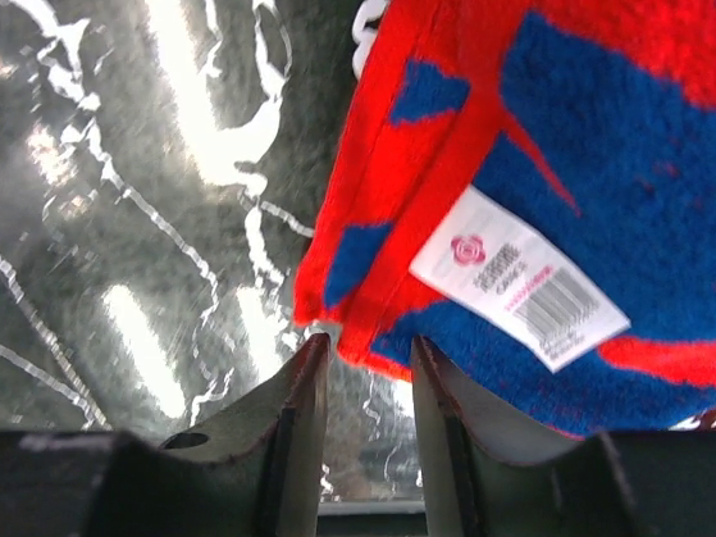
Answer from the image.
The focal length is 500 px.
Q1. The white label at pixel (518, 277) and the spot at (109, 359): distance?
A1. 13.7 cm

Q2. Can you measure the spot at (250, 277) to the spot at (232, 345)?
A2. 3.2 cm

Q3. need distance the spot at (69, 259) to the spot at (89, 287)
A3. 1.1 cm

